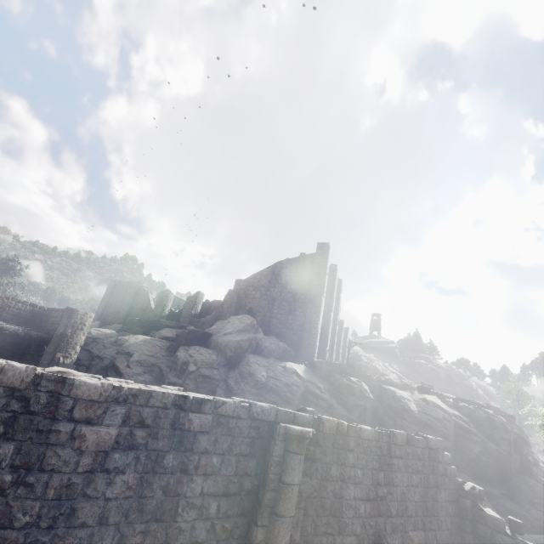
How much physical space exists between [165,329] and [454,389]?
64.5 meters

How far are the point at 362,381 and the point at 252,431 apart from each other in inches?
656

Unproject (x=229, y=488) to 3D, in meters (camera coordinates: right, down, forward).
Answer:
(-1.03, 5.18, 6.51)

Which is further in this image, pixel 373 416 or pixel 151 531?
pixel 373 416

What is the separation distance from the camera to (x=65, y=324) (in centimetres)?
1867

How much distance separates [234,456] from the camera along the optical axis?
673 cm

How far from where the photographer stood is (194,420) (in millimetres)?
6383

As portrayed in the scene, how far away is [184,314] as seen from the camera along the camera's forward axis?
104 feet

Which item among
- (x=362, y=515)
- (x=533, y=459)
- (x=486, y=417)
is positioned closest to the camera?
(x=362, y=515)

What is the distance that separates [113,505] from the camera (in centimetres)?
530

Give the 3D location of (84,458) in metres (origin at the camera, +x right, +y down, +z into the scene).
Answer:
(-3.60, 3.59, 5.23)

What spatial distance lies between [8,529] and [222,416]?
3938mm

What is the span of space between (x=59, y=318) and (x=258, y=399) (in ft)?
51.6

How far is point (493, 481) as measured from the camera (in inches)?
747

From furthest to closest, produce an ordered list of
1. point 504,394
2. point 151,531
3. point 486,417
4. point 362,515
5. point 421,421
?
1. point 504,394
2. point 486,417
3. point 421,421
4. point 362,515
5. point 151,531

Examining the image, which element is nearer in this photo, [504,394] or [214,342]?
[214,342]

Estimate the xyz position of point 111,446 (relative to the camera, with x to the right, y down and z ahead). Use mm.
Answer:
(-3217, 3507, 5461)

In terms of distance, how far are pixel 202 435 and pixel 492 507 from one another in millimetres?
20636

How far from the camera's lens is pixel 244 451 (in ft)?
22.5

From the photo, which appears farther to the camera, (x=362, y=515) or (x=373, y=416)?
(x=373, y=416)

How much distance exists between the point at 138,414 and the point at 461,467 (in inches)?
837

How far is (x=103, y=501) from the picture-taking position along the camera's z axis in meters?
5.23

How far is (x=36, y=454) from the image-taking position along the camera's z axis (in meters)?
4.91
